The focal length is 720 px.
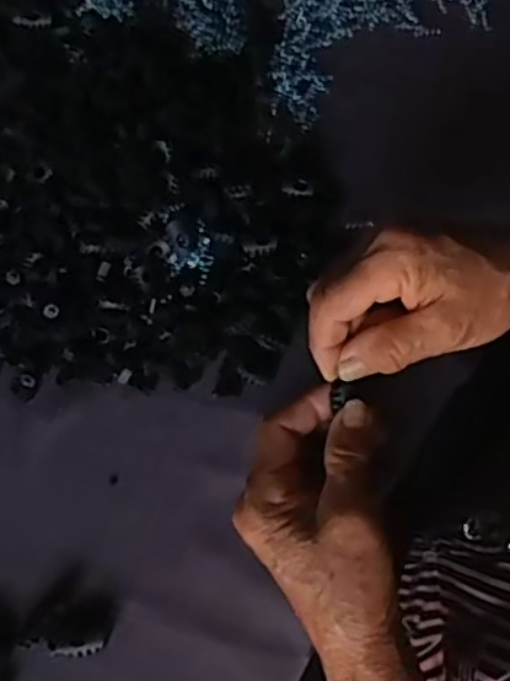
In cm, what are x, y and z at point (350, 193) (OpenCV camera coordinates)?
(6.2, -9.5, 44.7)

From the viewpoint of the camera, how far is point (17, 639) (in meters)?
0.38

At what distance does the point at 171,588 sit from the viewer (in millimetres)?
385

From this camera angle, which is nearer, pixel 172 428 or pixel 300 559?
pixel 300 559

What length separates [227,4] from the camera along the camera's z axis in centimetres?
50.6

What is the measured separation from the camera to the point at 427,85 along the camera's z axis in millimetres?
474

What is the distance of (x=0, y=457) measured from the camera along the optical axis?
1.371 ft

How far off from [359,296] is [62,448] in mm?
199

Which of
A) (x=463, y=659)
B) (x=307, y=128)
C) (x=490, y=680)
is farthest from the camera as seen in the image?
(x=307, y=128)

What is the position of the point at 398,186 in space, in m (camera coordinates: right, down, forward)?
(0.093, -0.100, 0.449)

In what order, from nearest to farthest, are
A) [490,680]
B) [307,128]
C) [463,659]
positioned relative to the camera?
[490,680], [463,659], [307,128]

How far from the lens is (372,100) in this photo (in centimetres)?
47.8

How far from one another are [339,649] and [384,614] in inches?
0.90

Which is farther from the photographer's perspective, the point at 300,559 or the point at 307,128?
the point at 307,128

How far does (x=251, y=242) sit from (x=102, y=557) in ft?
0.62

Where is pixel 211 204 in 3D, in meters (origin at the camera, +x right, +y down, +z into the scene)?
(-0.024, -0.081, 0.419)

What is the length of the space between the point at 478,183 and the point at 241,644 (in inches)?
11.67

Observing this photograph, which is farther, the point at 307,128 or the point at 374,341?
the point at 307,128

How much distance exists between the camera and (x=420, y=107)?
46.9 cm

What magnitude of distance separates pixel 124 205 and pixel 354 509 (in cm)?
21.8

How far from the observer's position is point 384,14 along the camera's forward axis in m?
0.50

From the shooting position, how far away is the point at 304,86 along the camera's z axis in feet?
1.57

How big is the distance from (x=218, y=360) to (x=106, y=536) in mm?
109
